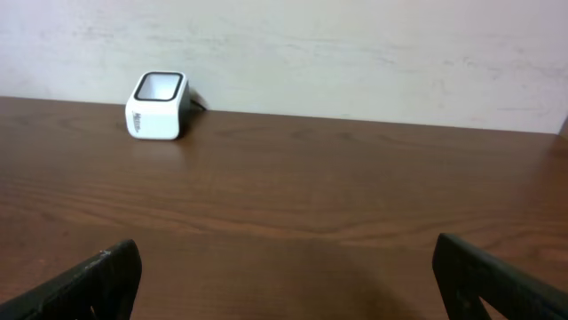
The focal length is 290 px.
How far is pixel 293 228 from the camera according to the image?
0.328 meters

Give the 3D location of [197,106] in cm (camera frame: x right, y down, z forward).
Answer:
(-17.6, -11.0, 60.5)

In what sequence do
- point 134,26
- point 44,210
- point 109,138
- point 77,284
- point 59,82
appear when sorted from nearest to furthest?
point 77,284
point 44,210
point 109,138
point 134,26
point 59,82

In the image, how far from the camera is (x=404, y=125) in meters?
0.582

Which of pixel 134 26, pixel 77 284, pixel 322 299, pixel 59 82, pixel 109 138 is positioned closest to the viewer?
pixel 77 284

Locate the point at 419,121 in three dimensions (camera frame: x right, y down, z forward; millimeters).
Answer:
(282, -76, 586)

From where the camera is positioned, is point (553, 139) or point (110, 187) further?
point (553, 139)

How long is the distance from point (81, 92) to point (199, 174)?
1.326ft

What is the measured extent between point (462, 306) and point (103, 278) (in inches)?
3.94

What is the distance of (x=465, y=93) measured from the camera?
0.551 m

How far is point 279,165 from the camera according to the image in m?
0.437

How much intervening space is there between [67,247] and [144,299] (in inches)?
4.43

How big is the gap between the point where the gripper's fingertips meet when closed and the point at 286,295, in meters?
0.183

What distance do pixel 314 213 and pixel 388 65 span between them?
345 mm

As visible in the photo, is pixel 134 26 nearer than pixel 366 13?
No

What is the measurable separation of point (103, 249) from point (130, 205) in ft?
0.220

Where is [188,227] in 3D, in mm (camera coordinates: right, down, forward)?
(-104, 76, 322)

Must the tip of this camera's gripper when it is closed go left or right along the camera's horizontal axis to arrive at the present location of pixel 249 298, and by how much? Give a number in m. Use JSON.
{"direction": "left", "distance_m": 0.028}

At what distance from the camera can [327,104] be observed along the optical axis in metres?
0.583

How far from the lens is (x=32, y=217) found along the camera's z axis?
32.4 centimetres

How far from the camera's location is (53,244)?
0.292 meters

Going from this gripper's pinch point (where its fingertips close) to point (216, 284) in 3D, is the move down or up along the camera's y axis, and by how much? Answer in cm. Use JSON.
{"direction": "down", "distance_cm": 8.0}

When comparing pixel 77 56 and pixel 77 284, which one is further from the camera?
pixel 77 56

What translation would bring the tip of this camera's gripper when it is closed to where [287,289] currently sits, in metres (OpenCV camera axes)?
(0.006, 0.084, 0.167)

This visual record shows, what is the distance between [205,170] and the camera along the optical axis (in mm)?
418

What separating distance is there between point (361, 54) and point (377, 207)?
0.999 feet

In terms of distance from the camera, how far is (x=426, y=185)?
40.9cm
